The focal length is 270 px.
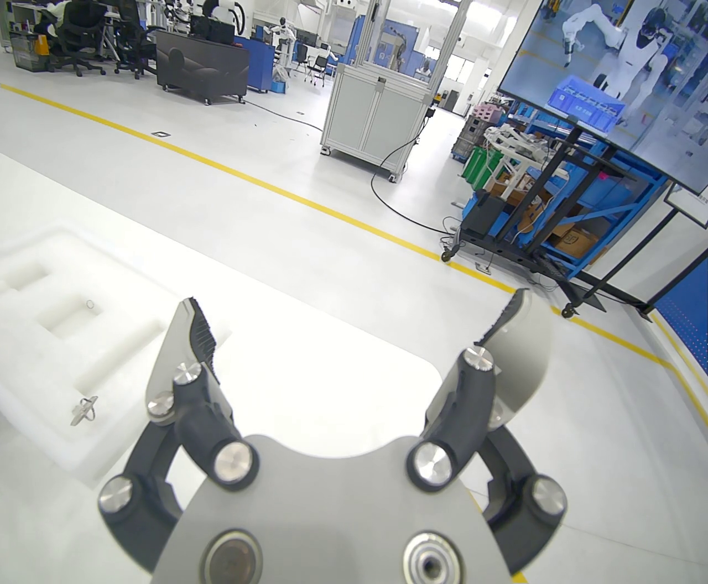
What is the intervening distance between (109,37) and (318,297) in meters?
5.945

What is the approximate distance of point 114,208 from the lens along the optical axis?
1404 mm

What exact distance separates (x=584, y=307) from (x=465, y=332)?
144.6 centimetres

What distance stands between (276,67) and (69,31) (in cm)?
309.6

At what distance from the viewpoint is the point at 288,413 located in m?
0.312

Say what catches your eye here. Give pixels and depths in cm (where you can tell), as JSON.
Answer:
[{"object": "small silver key", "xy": [84, 411], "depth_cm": 22.8}, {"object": "foam tray", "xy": [34, 354]}, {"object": "small ring", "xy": [90, 304]}]

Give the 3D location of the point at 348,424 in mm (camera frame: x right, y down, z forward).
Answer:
(8, 168, 319)

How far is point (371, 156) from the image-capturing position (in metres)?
2.744

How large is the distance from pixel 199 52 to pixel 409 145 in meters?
2.792

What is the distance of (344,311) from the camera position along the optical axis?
4.135 ft

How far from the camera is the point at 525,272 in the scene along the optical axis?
2122mm

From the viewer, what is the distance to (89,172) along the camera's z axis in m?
1.592

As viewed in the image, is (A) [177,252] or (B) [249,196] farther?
(B) [249,196]

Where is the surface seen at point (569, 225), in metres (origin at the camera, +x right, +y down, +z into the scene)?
(1.969, -0.516, 2.163)

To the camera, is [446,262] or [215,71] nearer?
[446,262]

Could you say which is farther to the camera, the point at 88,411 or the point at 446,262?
the point at 446,262

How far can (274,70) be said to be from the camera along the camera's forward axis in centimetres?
477.2

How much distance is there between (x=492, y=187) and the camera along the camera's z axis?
7.997ft
